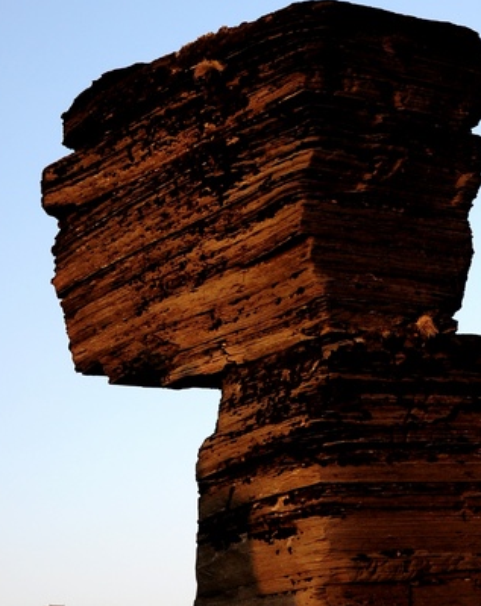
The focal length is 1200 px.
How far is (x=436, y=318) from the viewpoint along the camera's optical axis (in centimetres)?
1356

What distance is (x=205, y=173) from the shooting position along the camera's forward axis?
13971mm

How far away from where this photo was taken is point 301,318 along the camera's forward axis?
12879 mm

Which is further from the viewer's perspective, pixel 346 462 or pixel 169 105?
pixel 169 105

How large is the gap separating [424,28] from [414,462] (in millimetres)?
4992

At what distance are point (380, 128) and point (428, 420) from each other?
3295mm

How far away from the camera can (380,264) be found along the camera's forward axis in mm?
13292

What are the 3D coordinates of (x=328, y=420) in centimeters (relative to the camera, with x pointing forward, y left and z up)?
(1221, -90, -120)

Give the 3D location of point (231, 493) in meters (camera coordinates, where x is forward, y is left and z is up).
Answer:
(13.16, 0.10, -2.10)

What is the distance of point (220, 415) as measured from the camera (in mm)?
13598

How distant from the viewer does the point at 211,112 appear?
13887 millimetres

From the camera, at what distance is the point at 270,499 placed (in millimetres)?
12566

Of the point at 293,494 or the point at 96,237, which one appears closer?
the point at 293,494

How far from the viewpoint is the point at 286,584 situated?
1216 centimetres

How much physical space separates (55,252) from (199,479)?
4.08 meters

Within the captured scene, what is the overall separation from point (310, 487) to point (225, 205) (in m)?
3.49

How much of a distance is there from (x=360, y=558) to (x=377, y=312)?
272 cm

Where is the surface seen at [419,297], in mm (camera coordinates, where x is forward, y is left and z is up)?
(13542, -2005, 57)

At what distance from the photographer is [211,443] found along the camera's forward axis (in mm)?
13621

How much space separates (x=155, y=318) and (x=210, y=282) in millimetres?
981
